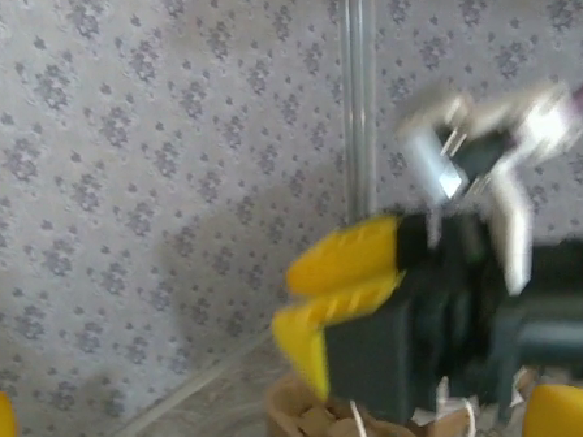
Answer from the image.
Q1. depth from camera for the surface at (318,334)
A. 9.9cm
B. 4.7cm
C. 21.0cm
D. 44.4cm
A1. C

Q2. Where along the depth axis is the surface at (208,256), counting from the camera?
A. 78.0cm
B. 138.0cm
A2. A

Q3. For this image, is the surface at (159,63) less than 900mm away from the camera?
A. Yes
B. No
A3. A

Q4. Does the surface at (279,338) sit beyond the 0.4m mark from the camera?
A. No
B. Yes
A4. A

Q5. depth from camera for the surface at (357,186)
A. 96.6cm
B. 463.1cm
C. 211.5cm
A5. A

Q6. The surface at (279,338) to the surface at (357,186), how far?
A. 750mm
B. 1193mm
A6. A

